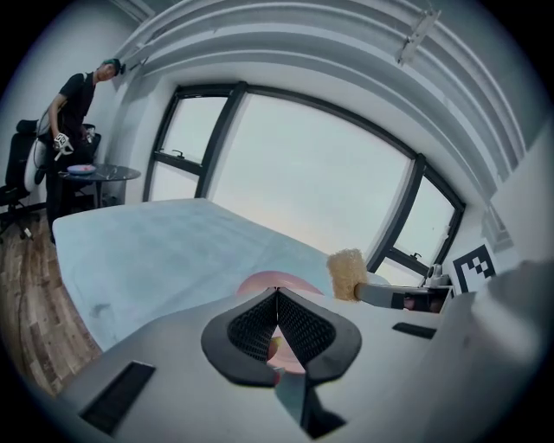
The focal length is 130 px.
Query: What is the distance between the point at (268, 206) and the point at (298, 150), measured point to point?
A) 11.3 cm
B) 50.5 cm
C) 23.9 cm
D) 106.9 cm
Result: B
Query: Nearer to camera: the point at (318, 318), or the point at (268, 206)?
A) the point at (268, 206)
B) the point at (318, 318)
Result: B
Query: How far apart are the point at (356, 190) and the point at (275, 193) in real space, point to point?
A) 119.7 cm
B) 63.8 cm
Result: B
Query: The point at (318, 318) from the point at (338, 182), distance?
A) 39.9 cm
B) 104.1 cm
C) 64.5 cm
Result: B
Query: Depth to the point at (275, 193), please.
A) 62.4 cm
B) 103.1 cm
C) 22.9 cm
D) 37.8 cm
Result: B
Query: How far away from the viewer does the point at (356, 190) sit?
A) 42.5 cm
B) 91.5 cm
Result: B
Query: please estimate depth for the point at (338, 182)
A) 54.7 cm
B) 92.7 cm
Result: B
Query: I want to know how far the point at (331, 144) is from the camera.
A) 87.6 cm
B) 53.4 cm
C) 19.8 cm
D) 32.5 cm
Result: A
